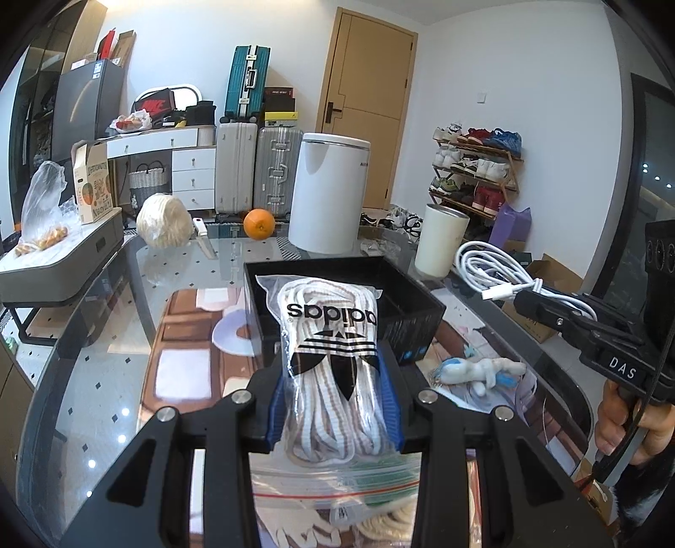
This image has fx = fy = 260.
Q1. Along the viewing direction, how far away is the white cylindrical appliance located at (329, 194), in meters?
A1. It's 0.44 m away.

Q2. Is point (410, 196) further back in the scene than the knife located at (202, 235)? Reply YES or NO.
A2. YES.

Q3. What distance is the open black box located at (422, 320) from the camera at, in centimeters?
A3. I'd estimate 22 cm.

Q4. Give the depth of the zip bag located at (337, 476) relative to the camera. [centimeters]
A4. 15 cm.

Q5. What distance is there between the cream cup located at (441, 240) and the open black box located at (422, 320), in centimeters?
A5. The distance is about 24 cm.

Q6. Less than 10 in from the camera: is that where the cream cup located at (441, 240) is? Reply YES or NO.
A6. NO.

